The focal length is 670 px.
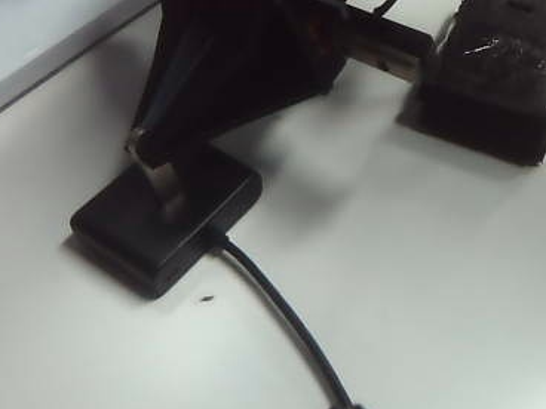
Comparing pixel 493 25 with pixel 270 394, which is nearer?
pixel 270 394

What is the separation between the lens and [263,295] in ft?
1.001

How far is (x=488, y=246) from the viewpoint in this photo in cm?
31.2

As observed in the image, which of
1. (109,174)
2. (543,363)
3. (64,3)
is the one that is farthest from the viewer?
(64,3)

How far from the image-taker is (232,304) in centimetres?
30.4

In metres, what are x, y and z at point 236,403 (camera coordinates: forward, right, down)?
(0.276, -0.015, 0.083)

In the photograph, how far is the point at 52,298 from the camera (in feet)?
1.023

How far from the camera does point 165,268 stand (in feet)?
0.980

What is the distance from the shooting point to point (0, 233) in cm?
33.6

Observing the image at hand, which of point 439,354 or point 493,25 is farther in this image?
point 493,25

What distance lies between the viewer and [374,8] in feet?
1.385

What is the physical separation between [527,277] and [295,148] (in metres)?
0.135

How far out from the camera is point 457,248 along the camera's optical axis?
313 millimetres

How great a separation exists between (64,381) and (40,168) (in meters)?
0.120

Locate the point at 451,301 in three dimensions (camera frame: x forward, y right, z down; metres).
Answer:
(0.296, 0.081, 0.044)

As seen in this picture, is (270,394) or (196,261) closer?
(270,394)

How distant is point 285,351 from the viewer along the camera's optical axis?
28.8 centimetres

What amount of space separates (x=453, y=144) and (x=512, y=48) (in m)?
0.057

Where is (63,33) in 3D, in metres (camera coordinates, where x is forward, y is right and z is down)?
(0.393, -0.113, -0.093)

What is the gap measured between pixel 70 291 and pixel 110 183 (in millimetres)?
53

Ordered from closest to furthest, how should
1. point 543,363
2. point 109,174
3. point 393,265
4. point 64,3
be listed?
1. point 543,363
2. point 393,265
3. point 109,174
4. point 64,3

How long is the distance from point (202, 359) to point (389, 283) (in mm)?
90

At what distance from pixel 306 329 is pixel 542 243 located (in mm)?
122
